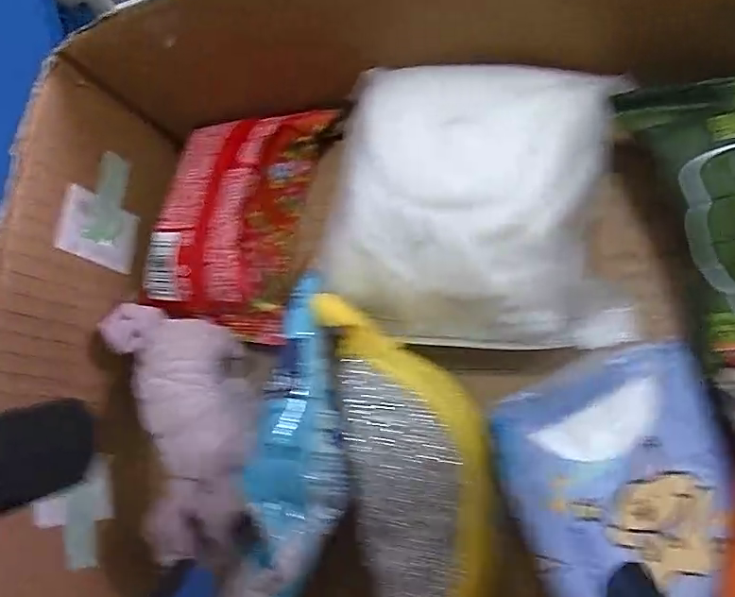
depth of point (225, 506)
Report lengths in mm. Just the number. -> 192
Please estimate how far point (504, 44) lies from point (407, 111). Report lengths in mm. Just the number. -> 47
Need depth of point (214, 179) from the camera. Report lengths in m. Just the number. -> 0.233
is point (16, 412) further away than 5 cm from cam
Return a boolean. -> true
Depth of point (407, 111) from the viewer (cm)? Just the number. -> 19.5
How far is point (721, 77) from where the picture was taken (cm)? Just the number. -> 18.6
